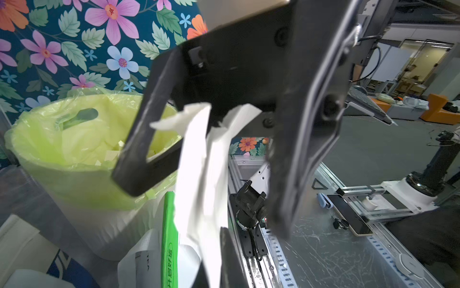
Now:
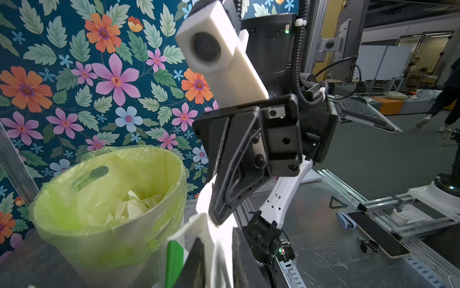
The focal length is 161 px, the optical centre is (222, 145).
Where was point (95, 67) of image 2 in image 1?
out of view
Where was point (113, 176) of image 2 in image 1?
[103, 122]
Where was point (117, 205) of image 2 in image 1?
[107, 153]
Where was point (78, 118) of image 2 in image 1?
[62, 49]
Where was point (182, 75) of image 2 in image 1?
[190, 21]
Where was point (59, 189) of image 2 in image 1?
[42, 123]
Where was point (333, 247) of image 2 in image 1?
[310, 221]
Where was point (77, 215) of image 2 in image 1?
[61, 155]
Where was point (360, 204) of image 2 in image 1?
[339, 189]
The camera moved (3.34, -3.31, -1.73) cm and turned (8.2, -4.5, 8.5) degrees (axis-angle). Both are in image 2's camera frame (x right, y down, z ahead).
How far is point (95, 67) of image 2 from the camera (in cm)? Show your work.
In image 1: out of view, so can't triangulate
Estimated depth ≈ 48.1 cm
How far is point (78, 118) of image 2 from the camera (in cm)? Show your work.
In image 1: (62, 49)
Lens distortion: small, but non-square pixels can throw off triangulation
Estimated depth ≈ 52.5 cm
